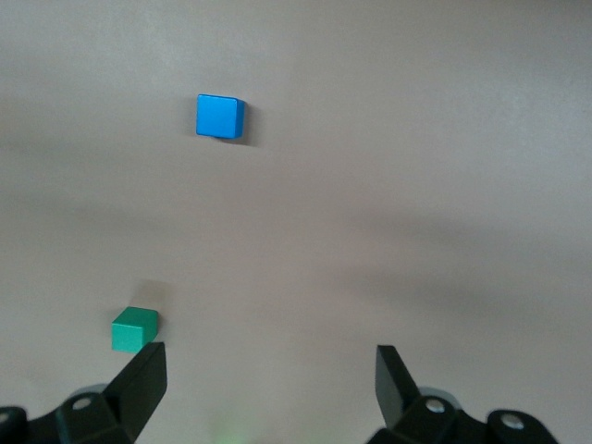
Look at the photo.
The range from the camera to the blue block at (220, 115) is 439 millimetres.
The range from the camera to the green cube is 533 millimetres.
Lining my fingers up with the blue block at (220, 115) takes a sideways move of 82 millimetres left.
